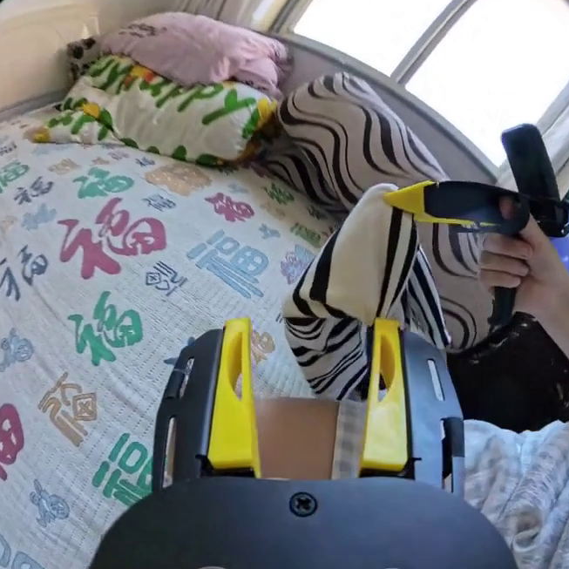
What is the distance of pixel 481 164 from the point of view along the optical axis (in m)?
0.795

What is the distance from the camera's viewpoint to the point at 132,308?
13.21 inches

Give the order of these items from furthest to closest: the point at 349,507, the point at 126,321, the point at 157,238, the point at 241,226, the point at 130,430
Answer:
1. the point at 241,226
2. the point at 157,238
3. the point at 126,321
4. the point at 130,430
5. the point at 349,507

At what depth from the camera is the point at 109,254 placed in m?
0.379

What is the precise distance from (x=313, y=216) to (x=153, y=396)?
0.705 m

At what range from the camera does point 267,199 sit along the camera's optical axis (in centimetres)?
74.9

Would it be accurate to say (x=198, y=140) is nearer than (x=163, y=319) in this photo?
No

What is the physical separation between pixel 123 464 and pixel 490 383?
0.978 m

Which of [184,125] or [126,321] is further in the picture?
[184,125]

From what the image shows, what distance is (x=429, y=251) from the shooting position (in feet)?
1.951

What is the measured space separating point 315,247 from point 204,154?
465 mm

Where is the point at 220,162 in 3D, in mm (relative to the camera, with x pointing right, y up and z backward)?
(-212, 399, -739)

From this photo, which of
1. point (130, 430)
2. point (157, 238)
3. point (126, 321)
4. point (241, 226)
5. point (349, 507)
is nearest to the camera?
point (349, 507)

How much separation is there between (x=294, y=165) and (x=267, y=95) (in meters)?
0.294

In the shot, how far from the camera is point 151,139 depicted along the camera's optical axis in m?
0.673

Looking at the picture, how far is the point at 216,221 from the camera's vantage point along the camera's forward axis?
1.848ft

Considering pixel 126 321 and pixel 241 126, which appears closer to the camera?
pixel 126 321

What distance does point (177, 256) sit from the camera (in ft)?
1.443

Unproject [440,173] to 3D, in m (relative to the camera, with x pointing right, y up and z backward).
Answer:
(0.469, 0.357, -0.619)

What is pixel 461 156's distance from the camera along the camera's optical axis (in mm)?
815

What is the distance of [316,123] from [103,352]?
78.6 cm

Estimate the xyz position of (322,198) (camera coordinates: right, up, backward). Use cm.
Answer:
(13.7, 32.1, -87.1)
